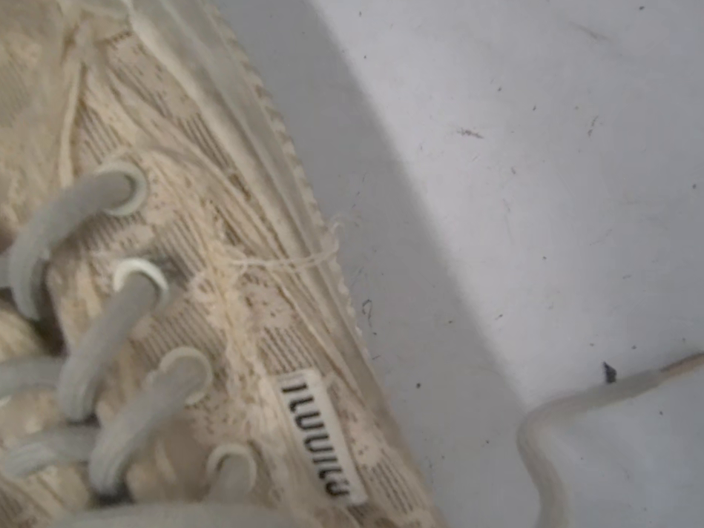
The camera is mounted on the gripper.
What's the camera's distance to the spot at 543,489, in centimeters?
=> The depth is 15 cm.
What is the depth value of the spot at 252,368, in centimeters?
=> Close to 9 cm.
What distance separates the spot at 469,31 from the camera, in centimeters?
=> 18 cm or so.
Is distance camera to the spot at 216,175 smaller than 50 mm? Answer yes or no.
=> no
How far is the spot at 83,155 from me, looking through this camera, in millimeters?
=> 90 mm from the camera.
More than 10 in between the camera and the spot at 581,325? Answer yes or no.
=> no
